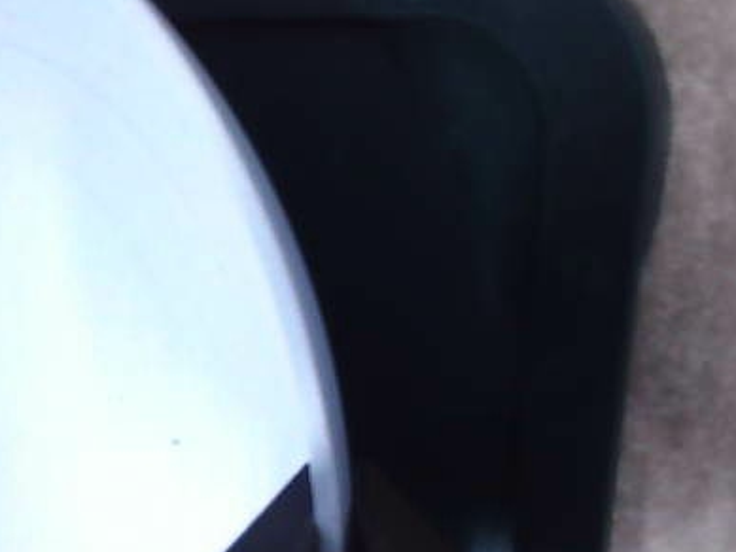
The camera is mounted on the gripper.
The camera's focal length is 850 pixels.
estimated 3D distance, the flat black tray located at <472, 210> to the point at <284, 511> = 1.8 inches
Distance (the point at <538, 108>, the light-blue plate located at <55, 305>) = 3.6 inches
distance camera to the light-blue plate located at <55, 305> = 5.9 inches
